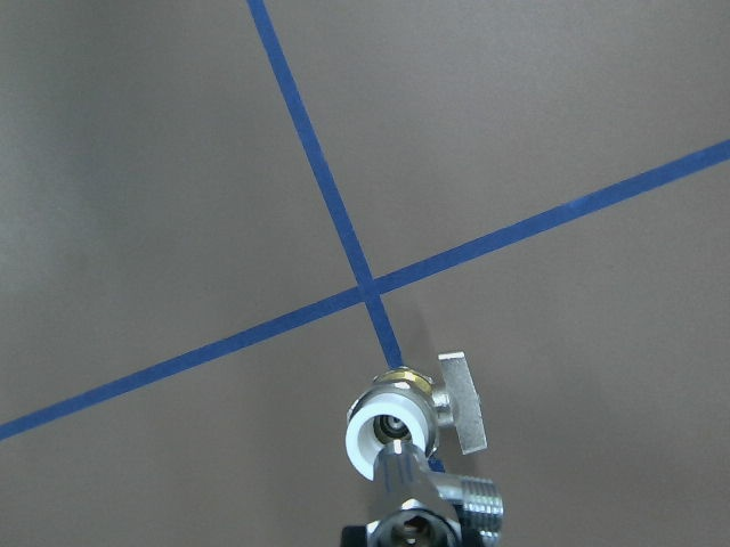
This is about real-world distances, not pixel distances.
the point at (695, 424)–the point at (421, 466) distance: 19.5 cm.
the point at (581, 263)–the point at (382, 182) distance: 12.2 cm.
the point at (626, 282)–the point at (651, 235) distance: 2.8 cm.
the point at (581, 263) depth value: 29.0 cm.
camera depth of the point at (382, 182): 31.4 cm.
